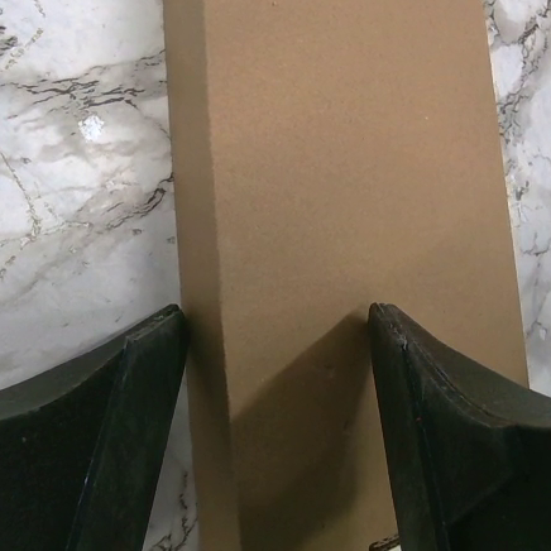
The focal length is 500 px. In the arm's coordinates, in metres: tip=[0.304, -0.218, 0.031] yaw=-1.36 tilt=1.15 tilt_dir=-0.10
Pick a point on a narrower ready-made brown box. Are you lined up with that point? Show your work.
Narrower ready-made brown box: at (339, 166)
Spot straight below the gripper: (276, 315)
Gap right in the image ~ 0.014 m
Gap up in the image ~ 0.046 m
Image right, in the arm's axes = (cos(yaw), sin(yaw)) = (cos(-1.36), sin(-1.36)) = (0.209, -0.978)
Image up, in the arm's axes = (-sin(yaw), cos(yaw)) = (0.978, 0.209)
Move = gap right * image right + gap up * image up = 0.014 * (0.209, -0.978) + 0.046 * (0.978, 0.209) = (0.048, -0.004) m
New position = tip + move = (0.304, -0.218) + (0.048, -0.004) = (0.352, -0.222) m
Distance to move = sqrt(0.048**2 + (-0.004)**2) = 0.048 m
Lined up (within 0.02 m)? 0.048 >= 0.02, so no
